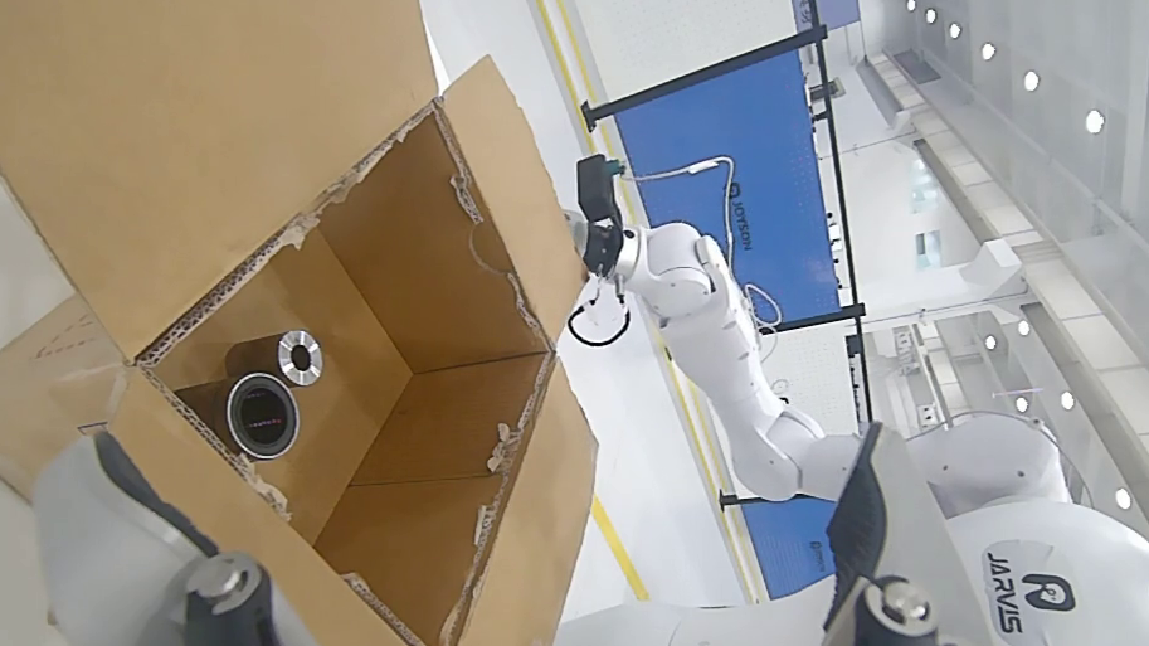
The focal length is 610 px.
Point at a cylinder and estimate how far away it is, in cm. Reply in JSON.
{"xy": [263, 414], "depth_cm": 36.4}
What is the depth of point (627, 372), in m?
3.231
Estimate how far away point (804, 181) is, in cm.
282.9
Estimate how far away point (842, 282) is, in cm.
309.3
